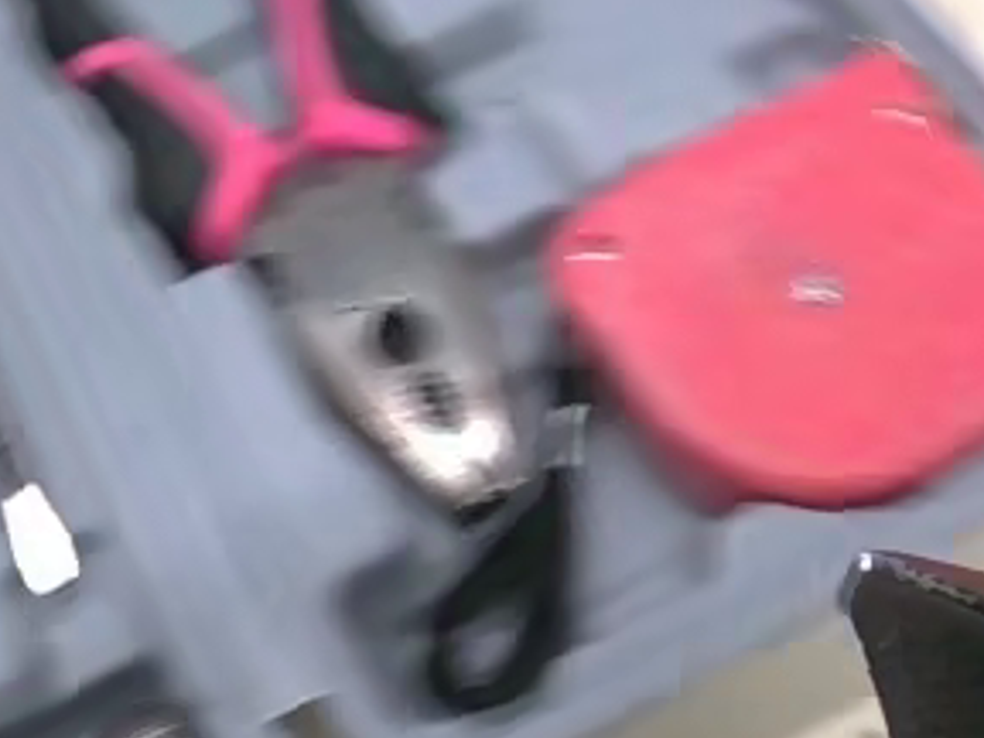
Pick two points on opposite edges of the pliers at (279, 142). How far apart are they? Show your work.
Actual span ≈ 4.6 cm
Edge pixels: (144, 220), (411, 68)
Span in pixels = √((411 - 144)² + (220 - 68)²) = 307 px
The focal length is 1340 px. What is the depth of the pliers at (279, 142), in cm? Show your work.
Depth = focal length × actual span / span in pixels = 1340 × 4.6 / 307 = 20.1 cm
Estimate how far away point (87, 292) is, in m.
0.20
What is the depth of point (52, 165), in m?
0.21
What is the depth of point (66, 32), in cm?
21.9
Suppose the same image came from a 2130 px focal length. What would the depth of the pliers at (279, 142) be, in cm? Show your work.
Depth = focal length × actual span / span in pixels = 2130 × 4.6 / 307 = 31.9 cm
